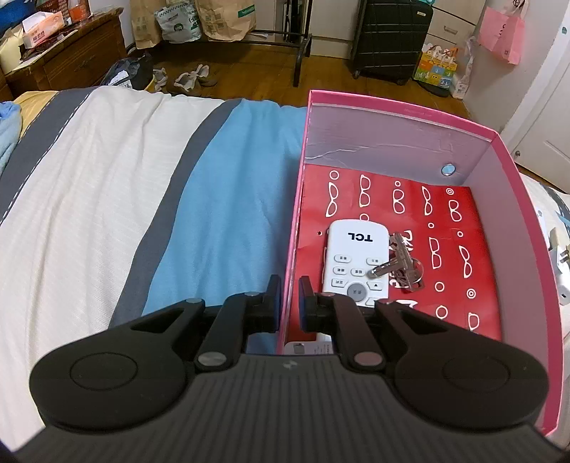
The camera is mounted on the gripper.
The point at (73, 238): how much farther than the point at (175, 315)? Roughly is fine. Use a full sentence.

With the point at (175, 315) set to zero depth, the point at (73, 238) sits at 6 in.

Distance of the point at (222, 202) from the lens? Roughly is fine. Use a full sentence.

Judging by eye, the point at (222, 202) is 11 in from the camera.

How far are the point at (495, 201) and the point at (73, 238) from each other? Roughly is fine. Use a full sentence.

The 3D distance between the point at (495, 201) and the point at (73, 238) comes to 18 in.

